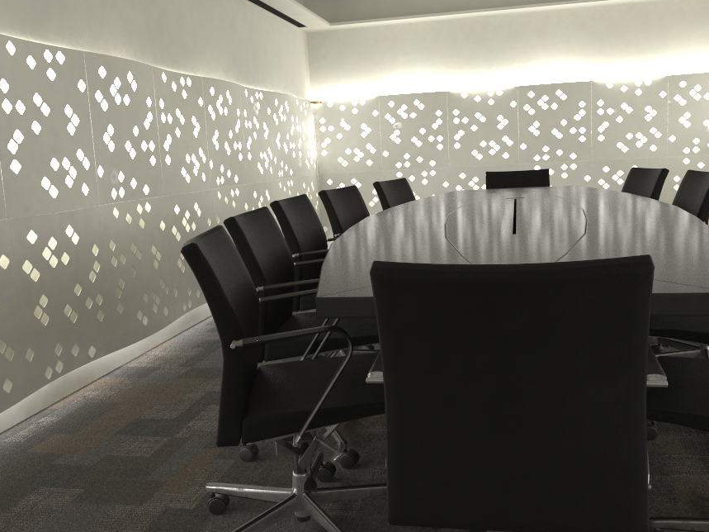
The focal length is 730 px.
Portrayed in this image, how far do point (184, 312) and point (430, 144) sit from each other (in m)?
3.14

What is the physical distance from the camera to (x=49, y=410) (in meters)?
2.87

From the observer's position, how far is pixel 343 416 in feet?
5.22

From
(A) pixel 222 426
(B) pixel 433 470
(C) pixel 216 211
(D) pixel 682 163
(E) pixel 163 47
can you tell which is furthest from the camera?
(D) pixel 682 163

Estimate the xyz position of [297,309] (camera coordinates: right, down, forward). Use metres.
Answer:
(-0.23, 0.17, 2.92)

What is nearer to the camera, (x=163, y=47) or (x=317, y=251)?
(x=317, y=251)

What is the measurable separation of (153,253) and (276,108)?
2.12 meters

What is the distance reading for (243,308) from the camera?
1814 millimetres

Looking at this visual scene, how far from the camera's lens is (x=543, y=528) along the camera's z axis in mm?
1159

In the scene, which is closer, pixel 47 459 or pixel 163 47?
pixel 47 459

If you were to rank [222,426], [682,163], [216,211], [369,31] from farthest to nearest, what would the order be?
[369,31]
[682,163]
[216,211]
[222,426]

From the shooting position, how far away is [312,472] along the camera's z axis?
1953 millimetres

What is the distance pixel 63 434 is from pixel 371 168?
4.33 m

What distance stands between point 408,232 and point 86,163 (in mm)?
1598

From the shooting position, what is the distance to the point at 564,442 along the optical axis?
44.8 inches

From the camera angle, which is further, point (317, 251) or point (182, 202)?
point (182, 202)

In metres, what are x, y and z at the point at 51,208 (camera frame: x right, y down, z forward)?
(-1.16, -0.22, 2.82)

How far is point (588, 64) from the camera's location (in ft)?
20.1

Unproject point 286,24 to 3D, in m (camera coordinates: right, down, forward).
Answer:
(-0.56, -1.99, 6.01)

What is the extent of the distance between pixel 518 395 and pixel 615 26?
5.69 metres

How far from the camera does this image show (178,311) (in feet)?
12.8

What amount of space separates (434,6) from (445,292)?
18.8ft

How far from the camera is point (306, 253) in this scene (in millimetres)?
2840
